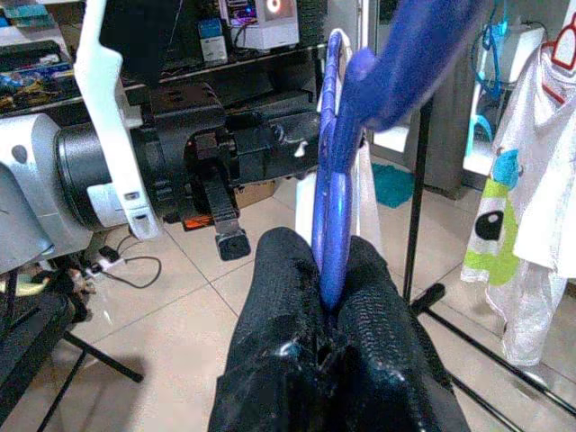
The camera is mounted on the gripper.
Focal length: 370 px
Query: Please report the distance between the lens and the spot at pixel (x=252, y=182).
Result: ~0.169 metres
Query: Checking: how far is the spot at pixel (x=19, y=130) from my camera right now?
Result: ~0.136 metres
Query: Give an estimate of the distance between the spot at pixel (x=359, y=366) and the spot at pixel (x=220, y=167).
Result: ~0.118 metres
Query: how far away is the spot at pixel (x=87, y=229) from the camera in this shot
Result: ~0.167 metres
Query: depth of the spot at pixel (x=220, y=167)
Result: ~0.158 metres
